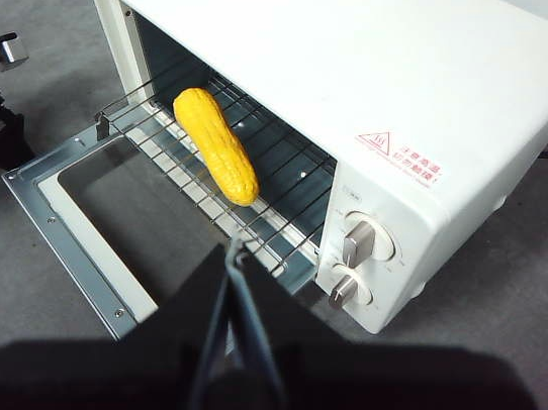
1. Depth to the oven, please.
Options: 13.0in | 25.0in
13.0in
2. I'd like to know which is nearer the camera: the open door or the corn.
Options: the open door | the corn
the corn
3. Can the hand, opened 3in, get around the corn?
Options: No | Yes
Yes
